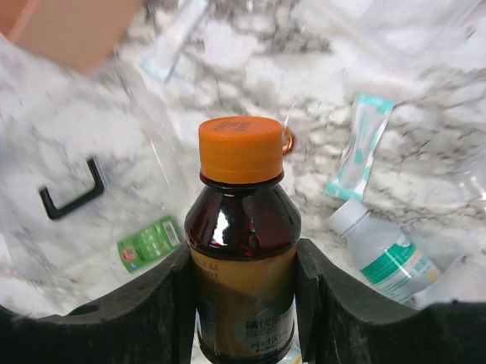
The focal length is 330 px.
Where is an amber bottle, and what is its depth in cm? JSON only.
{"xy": [243, 221], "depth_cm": 10.9}
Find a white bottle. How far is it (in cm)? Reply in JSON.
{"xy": [384, 254], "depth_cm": 23.0}
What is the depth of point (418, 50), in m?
0.261
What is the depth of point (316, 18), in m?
0.284
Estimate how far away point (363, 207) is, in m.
0.249
